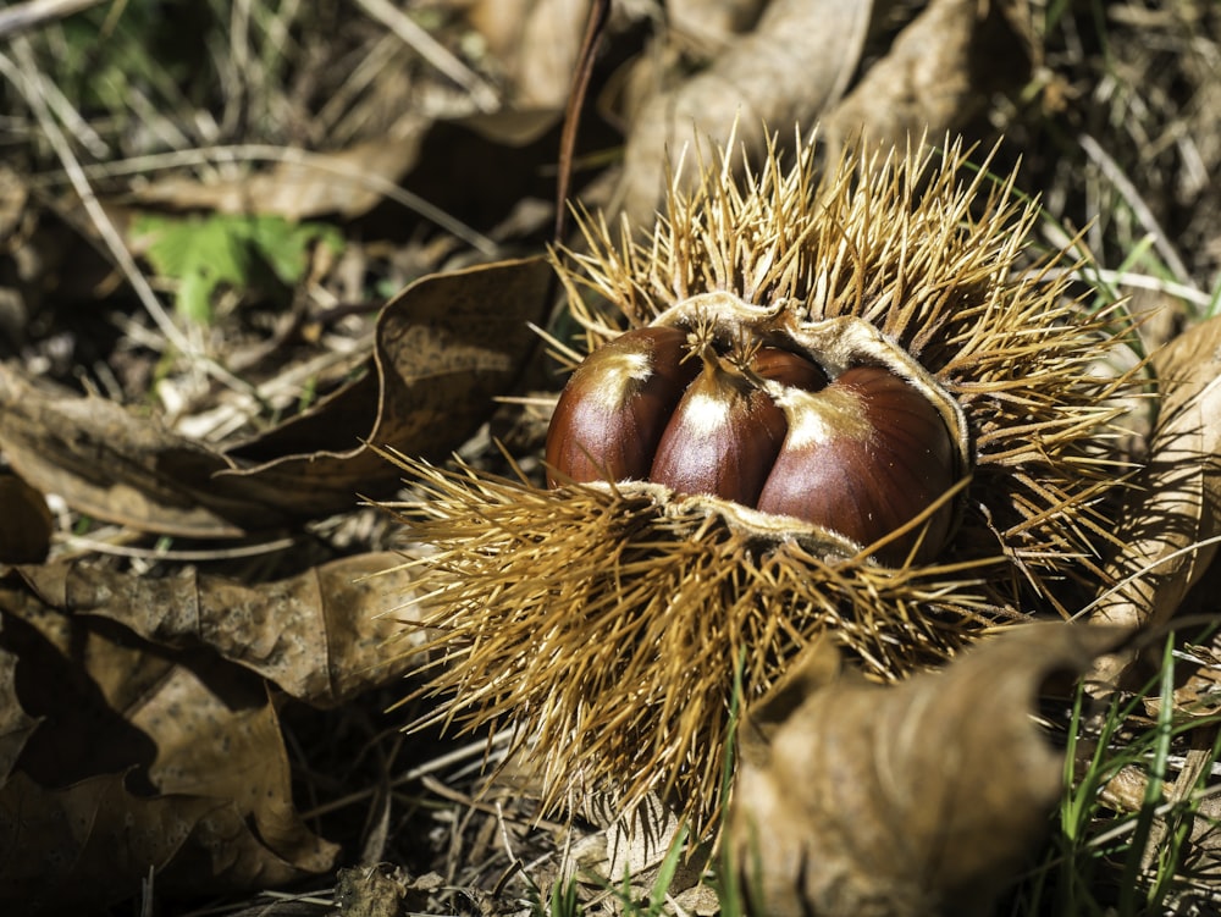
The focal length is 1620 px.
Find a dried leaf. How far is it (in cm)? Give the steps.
Pixel: (259, 619)
Endpoints: (25, 579), (420, 637)
Size in the image = sqrt((420 - 25)**2 + (637 - 579)**2) = 399 px
Physical size ~ 5.6 cm
Depth = focal length * physical size / size in the image = 1620 * 5.6 / 399 = 22.7 cm
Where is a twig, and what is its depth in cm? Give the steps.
Pixel: (304, 161)
Endpoints: (44, 180), (498, 246)
Size in the image = sqrt((498 - 44)**2 + (246 - 180)**2) = 459 px
Physical size ~ 9.1 cm
Depth = focal length * physical size / size in the image = 1620 * 9.1 / 459 = 32.1 cm
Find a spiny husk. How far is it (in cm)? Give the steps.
Pixel: (718, 590)
Endpoints: (469, 722), (1060, 258)
Size in the image = sqrt((1060 - 469)**2 + (722 - 258)**2) = 751 px
Physical size ~ 9.4 cm
Depth = focal length * physical size / size in the image = 1620 * 9.4 / 751 = 20.3 cm
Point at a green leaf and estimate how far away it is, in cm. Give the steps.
Pixel: (225, 253)
Endpoints: (147, 258), (342, 243)
Size in the image = sqrt((342 - 147)**2 + (258 - 243)**2) = 196 px
Physical size ~ 3.8 cm
Depth = focal length * physical size / size in the image = 1620 * 3.8 / 196 = 31.4 cm
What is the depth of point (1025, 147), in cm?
29.2
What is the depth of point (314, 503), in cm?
24.8
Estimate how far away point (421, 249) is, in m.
0.315
